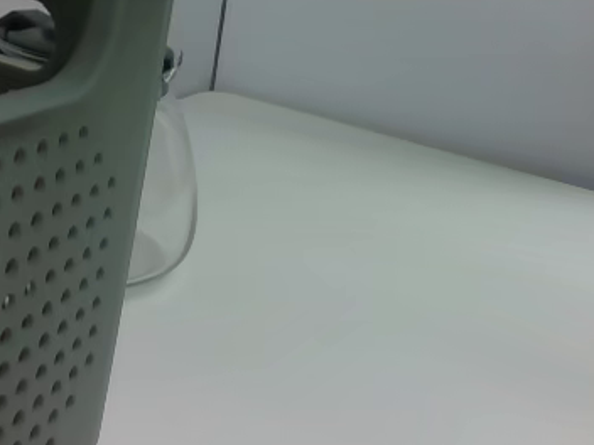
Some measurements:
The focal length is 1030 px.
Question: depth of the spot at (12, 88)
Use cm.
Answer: Roughly 37.7 centimetres.

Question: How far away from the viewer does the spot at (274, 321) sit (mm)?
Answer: It's about 512 millimetres away.

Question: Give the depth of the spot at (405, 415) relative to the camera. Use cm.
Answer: Around 44.9 centimetres.

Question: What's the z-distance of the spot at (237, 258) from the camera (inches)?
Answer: Approximately 22.7 inches.

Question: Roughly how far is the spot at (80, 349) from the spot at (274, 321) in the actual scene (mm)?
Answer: That's roughly 201 millimetres.

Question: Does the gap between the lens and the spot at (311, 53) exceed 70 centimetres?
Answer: Yes

